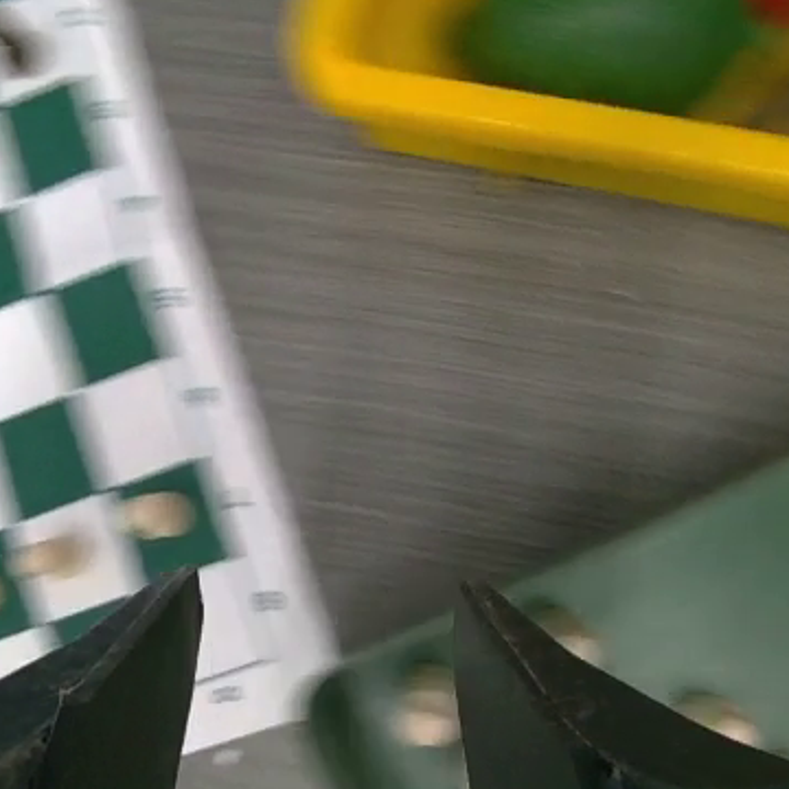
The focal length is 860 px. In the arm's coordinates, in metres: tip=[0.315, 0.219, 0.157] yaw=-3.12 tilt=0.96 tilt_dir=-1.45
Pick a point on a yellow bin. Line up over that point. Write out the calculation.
Yellow bin: at (595, 145)
Going straight down, the gripper lands at: (387, 588)
Offset right in the picture ≈ 0.061 m
Offset up in the picture ≈ 0.123 m
Picture right, in the arm's axes = (cos(yaw), sin(yaw)) = (cos(-3.12), sin(-3.12)) = (-1.000, -0.022)
Picture up, in the arm's axes = (-sin(yaw), cos(yaw)) = (0.022, -1.000)
Move = offset right × picture right + offset up × picture up = 0.061 × (-1.000, -0.022) + 0.123 × (0.022, -1.000) = (-0.058, -0.124) m
Target = tip + move = (0.315, 0.219) + (-0.058, -0.124) = (0.257, 0.095) m
Length of the move = √((-0.058)² + (-0.124)²) = 0.137 m
Lined up before the move (within 0.02 m)? 0.137 ≥ 0.02, so no
